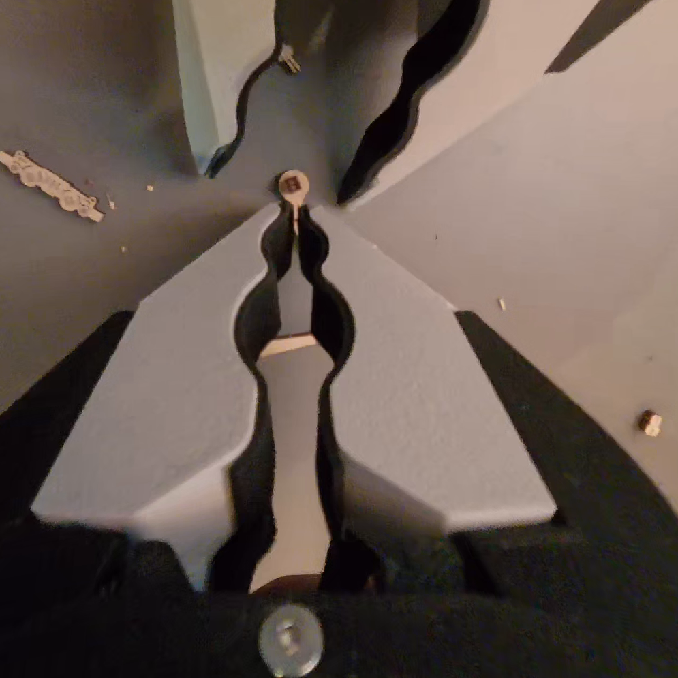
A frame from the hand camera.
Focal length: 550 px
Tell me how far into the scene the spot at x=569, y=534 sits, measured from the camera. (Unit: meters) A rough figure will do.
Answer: 0.07 meters.
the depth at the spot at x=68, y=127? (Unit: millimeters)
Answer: 144 millimeters.
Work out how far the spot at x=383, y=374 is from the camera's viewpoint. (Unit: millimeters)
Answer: 85 millimeters.
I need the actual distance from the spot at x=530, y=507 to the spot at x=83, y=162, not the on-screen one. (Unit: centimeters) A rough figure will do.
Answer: 14 centimeters.
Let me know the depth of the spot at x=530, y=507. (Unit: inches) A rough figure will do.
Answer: 3 inches.
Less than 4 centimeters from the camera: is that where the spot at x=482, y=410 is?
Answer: No.
